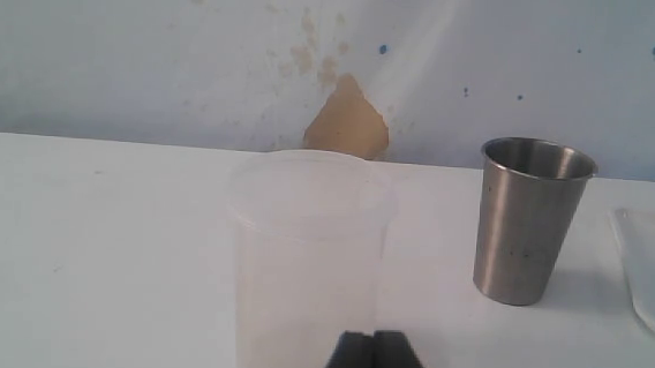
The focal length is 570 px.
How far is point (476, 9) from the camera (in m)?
0.71
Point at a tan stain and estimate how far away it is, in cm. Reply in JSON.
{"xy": [347, 125], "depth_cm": 79.0}
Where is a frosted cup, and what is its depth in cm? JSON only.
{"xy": [314, 211], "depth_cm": 30.6}
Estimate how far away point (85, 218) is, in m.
0.56
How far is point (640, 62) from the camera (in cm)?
73.2
